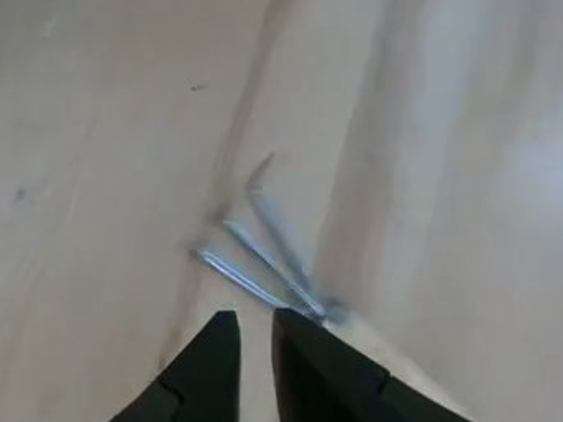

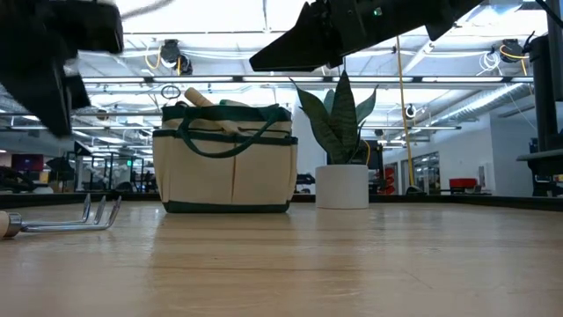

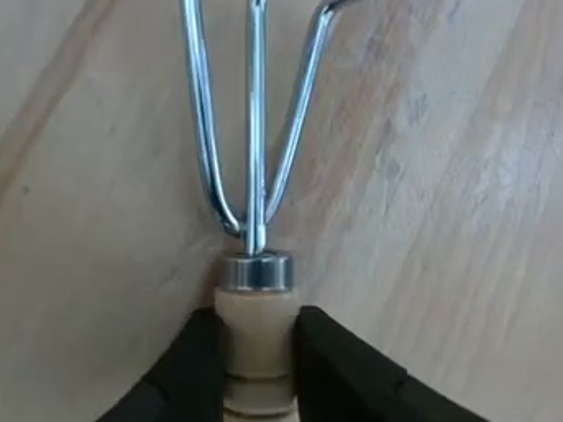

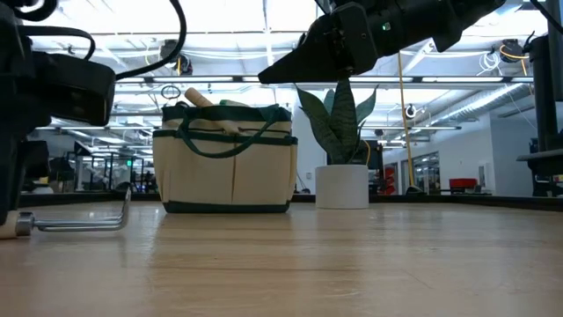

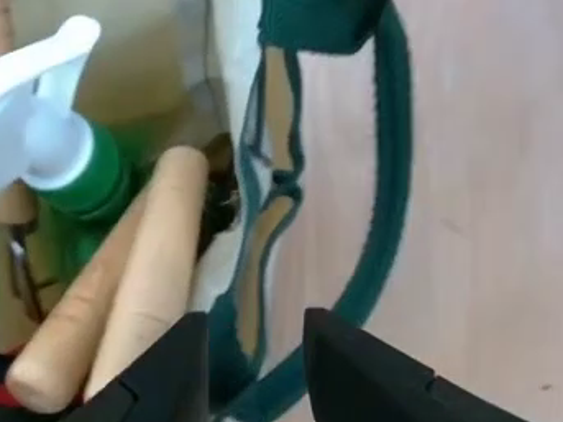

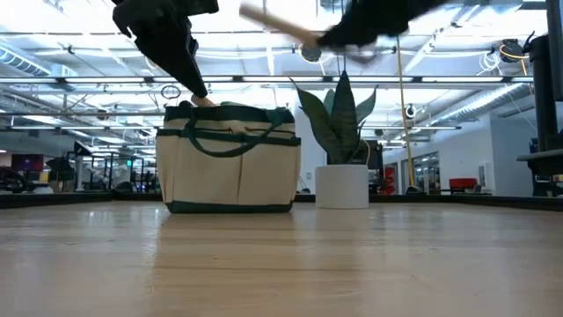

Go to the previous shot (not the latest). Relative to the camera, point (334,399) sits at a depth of 8.8 centimeters.
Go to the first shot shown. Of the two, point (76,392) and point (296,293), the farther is point (296,293).
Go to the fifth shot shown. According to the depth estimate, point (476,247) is 25.6 centimeters from the camera.
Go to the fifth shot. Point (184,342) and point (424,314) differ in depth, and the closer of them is point (184,342).
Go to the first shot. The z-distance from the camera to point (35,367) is 15.8 centimeters.
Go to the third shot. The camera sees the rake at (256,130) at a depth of 9.4 centimeters.
